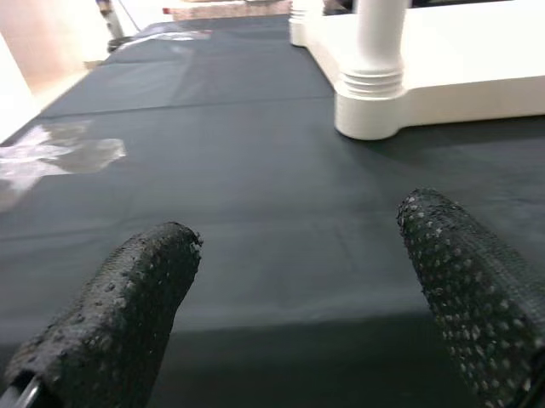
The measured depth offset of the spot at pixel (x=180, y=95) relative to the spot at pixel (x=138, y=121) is 5.6 cm.
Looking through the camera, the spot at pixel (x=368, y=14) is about 22.6 cm away.
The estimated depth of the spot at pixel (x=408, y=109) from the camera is 27.2 cm.
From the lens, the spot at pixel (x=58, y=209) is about 22.0 cm away.
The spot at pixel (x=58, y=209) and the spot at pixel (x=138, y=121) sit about 14.1 cm from each other.
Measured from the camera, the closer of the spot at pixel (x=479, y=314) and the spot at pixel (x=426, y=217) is the spot at pixel (x=479, y=314).
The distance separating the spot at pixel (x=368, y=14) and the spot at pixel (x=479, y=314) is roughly 21.6 cm.
